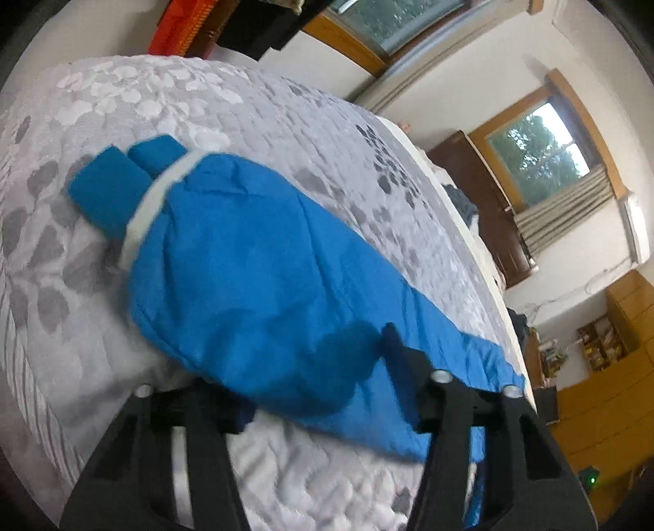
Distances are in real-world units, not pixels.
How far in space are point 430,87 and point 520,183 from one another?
54.78 inches

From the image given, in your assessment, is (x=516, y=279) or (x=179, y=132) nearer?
(x=179, y=132)

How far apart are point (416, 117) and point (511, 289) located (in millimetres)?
2270

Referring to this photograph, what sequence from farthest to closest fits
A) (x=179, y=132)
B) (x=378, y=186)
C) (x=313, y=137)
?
(x=378, y=186) → (x=313, y=137) → (x=179, y=132)

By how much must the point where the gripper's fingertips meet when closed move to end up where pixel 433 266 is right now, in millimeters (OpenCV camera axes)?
(153, -40, 217)

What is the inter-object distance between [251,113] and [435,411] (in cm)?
28.4

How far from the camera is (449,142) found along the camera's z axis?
220.8cm

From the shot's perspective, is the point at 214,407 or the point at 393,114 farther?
the point at 393,114

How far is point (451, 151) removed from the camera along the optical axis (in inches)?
87.74

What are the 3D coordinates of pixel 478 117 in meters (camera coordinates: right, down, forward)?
(1.601, -1.638, 1.967)

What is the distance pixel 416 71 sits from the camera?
1316 mm

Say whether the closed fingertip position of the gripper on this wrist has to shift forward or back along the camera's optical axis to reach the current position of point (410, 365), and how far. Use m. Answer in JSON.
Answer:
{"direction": "back", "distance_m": 0.048}

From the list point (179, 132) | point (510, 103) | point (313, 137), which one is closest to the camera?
point (179, 132)

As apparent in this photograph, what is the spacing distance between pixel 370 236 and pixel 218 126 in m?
0.185

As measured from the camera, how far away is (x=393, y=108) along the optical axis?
1.986m

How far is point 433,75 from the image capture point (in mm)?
1570

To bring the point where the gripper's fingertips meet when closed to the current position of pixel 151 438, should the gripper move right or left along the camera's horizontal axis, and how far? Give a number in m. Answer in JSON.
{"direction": "left", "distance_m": 0.048}

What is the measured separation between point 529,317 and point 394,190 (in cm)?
321.1

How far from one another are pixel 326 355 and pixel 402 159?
510 mm

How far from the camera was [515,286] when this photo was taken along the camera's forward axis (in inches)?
93.69

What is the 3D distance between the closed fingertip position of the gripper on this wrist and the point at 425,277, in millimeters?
223

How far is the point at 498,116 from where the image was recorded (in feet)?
6.187

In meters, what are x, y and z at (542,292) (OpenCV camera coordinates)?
(2.561, 0.265, 2.212)

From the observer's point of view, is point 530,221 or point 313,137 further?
point 530,221

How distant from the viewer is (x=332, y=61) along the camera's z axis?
1.077 m

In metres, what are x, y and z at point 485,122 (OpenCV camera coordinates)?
(1.700, -1.604, 1.996)

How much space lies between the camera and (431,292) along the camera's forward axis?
308 mm
